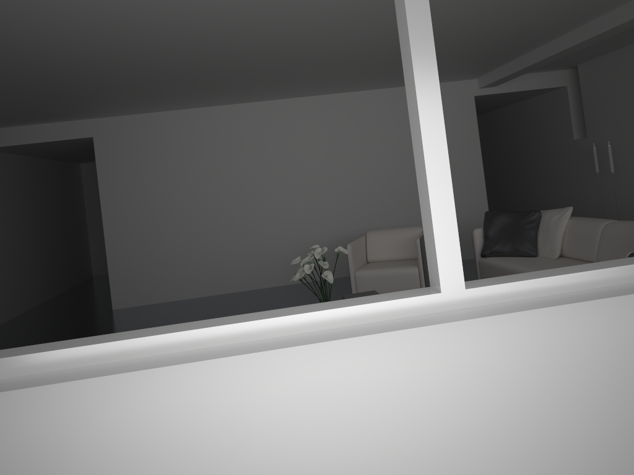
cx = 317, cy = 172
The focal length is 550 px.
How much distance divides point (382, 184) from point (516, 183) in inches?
137

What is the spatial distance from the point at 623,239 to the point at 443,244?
3238 millimetres

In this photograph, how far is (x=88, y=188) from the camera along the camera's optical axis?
10.9m

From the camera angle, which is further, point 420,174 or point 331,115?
point 331,115

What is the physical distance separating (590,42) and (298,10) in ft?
10.6

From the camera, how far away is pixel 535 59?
6121 mm

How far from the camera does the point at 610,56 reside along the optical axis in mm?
6855

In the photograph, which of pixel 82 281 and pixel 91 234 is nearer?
pixel 82 281

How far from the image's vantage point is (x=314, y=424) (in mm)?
1980

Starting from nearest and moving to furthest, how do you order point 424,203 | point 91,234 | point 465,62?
1. point 424,203
2. point 465,62
3. point 91,234

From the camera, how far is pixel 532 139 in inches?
354

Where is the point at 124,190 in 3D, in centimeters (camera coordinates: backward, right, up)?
(-713, -252, -24)

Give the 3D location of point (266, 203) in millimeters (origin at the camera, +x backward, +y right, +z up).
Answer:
(-7324, -678, -417)

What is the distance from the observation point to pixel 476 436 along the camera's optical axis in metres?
2.04

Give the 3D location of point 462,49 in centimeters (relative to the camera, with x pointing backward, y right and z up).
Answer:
(-559, 149, 126)

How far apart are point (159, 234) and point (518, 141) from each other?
20.3 feet

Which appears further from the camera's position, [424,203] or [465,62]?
[465,62]

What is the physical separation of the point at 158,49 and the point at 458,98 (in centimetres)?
470

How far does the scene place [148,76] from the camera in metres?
5.11

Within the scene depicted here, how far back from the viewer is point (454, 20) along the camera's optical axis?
14.6 ft

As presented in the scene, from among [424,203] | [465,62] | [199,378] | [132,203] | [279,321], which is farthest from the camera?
[132,203]

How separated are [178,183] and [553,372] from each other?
5.84 m

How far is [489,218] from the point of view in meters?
5.50
